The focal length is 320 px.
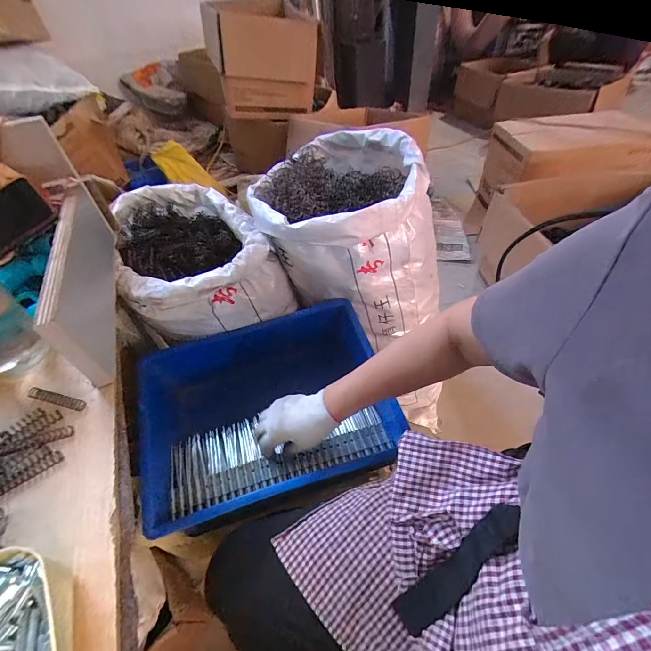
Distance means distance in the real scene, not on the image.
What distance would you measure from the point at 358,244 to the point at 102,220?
48.2 centimetres

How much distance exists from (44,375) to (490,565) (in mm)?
527

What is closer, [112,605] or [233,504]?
[112,605]

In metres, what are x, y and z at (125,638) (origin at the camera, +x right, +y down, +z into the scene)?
(-0.147, 0.230, 0.239)

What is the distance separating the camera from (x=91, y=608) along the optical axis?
0.24 metres

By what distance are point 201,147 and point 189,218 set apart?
67.22 inches

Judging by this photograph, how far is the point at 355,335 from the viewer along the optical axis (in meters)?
0.64

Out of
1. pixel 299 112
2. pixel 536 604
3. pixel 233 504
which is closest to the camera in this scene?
pixel 536 604

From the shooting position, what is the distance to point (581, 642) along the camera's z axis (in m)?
0.16

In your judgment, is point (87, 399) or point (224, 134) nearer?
point (87, 399)

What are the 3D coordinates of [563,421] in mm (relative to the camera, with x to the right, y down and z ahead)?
(158, 63, 215)

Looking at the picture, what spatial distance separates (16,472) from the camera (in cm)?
32.0

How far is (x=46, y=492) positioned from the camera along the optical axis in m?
0.31

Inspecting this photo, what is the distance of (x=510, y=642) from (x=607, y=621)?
0.413 feet

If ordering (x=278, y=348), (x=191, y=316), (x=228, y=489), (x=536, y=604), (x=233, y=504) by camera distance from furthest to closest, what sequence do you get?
(x=278, y=348)
(x=191, y=316)
(x=228, y=489)
(x=233, y=504)
(x=536, y=604)

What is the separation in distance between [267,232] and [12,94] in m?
1.73

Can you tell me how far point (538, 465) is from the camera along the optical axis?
8.90 inches

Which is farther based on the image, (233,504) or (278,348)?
(278,348)

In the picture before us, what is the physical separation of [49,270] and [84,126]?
5.401 feet

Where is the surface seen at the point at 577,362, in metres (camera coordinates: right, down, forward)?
(0.160, 0.024, 0.206)

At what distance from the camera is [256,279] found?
0.57 meters

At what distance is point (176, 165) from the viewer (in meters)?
1.70

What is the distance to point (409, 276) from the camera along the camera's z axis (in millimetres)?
614
